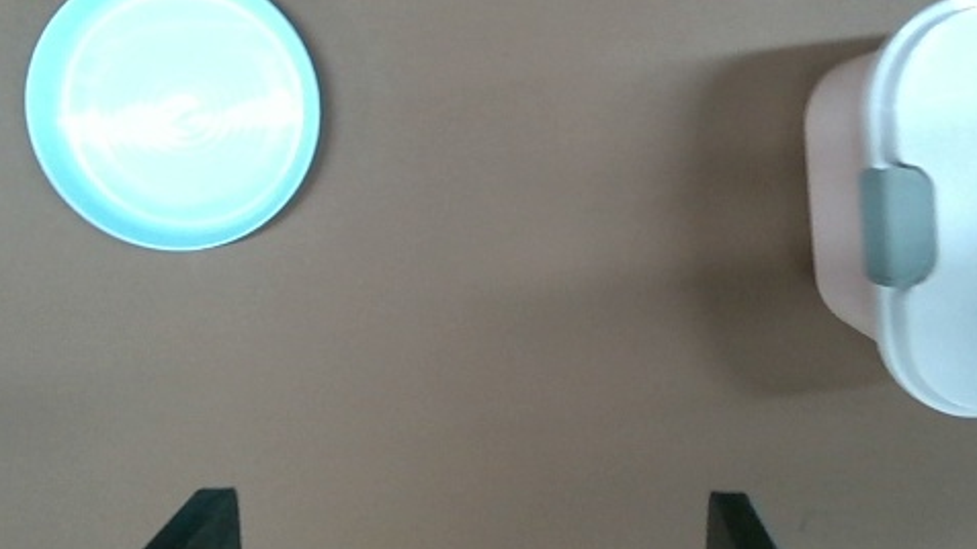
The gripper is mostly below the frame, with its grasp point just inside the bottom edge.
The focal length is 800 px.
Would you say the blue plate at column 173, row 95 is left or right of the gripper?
left
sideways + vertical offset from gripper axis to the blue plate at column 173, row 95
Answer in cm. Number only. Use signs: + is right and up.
(-22.1, 12.3)
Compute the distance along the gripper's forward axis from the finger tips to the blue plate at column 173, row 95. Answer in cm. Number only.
36.9
